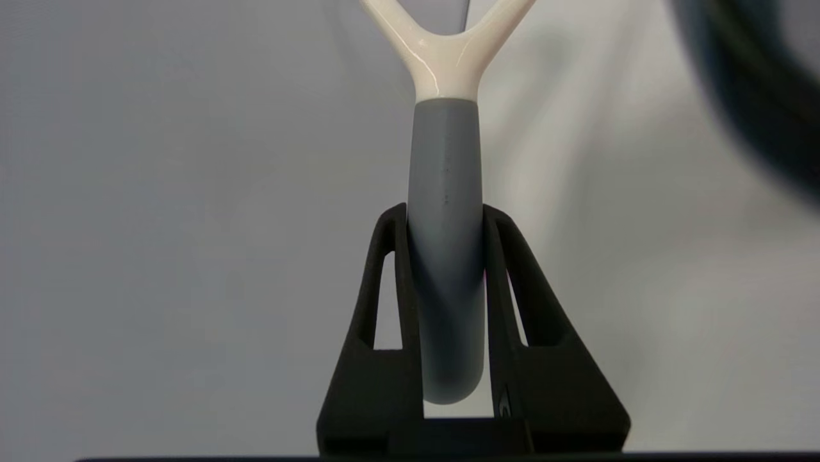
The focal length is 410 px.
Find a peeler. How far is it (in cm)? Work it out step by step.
Pixel: (446, 154)
Endpoints: (447, 35), (447, 403)
Size in the image = 403 − 35 = 368 px
Actual size ≈ 10.5 cm
Depth = focal length × actual size ÷ size in the image = 410 × 10.5 ÷ 368 = 11.7 cm
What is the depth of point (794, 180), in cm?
13.4
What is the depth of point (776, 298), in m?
0.144
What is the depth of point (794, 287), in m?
0.139
